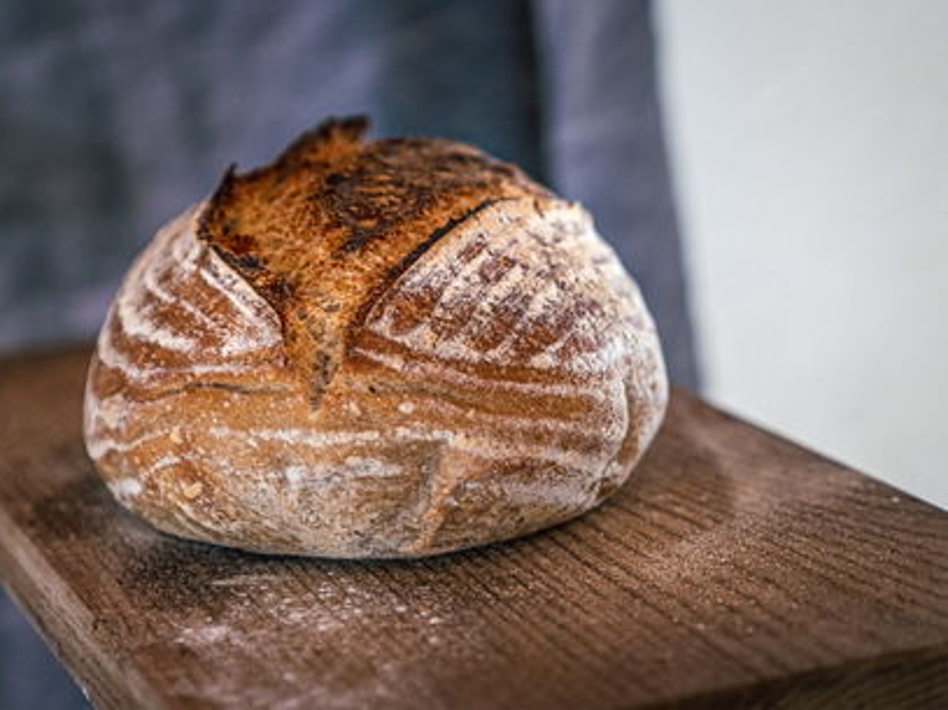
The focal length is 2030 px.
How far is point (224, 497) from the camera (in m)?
0.766
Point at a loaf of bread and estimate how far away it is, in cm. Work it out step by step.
Pixel: (373, 357)
Edges: (89, 380), (653, 334)
Span in the image = √((653 - 89)² + (380 - 334)²) = 566 px
Actual span ≈ 21.5 cm
Distance = focal length × actual span / span in the image = 2030 × 21.5 / 566 = 77.1 cm
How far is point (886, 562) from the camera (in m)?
0.742
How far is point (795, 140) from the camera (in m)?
0.981
